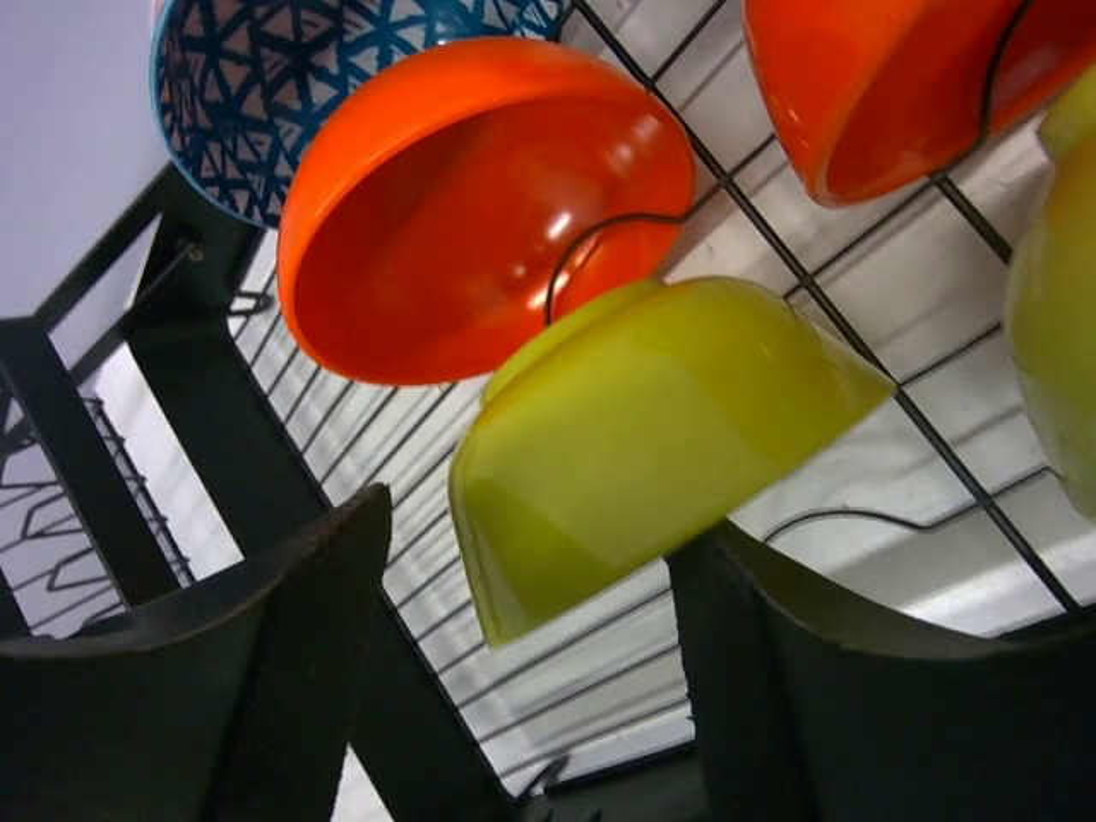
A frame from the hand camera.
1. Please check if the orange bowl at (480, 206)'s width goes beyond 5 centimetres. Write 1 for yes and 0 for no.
1
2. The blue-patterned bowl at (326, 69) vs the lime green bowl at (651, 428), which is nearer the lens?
The lime green bowl is nearer.
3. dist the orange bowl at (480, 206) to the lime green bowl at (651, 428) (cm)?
I get 10.6 centimetres.
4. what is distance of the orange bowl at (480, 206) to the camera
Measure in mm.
Close to 192 millimetres.
